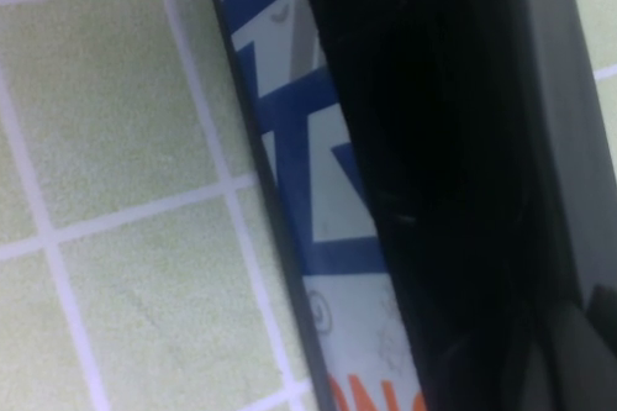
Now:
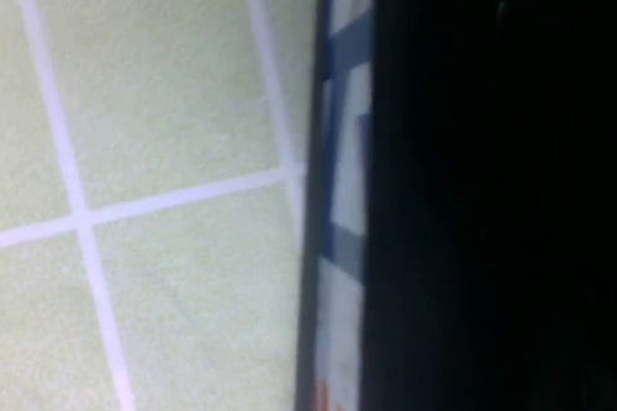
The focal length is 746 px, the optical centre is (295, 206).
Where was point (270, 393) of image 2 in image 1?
[233, 385]
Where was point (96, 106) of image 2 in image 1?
[55, 134]
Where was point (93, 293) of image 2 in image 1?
[62, 308]
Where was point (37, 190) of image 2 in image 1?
[4, 213]
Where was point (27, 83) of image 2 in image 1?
out of view
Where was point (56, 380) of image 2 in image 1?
[32, 400]
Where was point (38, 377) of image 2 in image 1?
[14, 398]
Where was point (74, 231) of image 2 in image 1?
[42, 250]
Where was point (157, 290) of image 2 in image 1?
[122, 300]
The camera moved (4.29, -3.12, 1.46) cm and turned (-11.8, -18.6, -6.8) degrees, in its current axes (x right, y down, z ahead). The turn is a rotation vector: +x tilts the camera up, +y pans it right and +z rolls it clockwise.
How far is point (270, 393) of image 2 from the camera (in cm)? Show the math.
Match in image 1: (233, 385)
Lens distortion: small
With the camera's turn undone = (233, 385) rotated by (11.8, 18.6, 6.8) degrees = (466, 235)
Shift in x = 466 - 270 = 196 px
Pixels from centre = 466 - 295 = 171 px
Depth = (focal length · move right - pixels from centre · move ahead) / shift = (746 · 4.29 - 171 · 1.46) / 196 = (3200.34 - 249.66) / 196 = 2950.68 / 196 = 15.1 cm
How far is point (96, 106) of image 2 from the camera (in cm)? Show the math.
Match in image 1: (55, 134)
Lens distortion: small
With the camera's turn undone = (55, 134) rotated by (11.8, 18.6, 6.8) degrees = (320, -34)
Shift in x = 320 - 96 = 224 px
Pixels from centre = 320 - 295 = 25 px
Depth = (focal length · move right - pixels from centre · move ahead) / shift = (746 · 4.29 - 25 · 1.46) / 224 = (3200.34 - 36.5) / 224 = 3163.84 / 224 = 14.1 cm
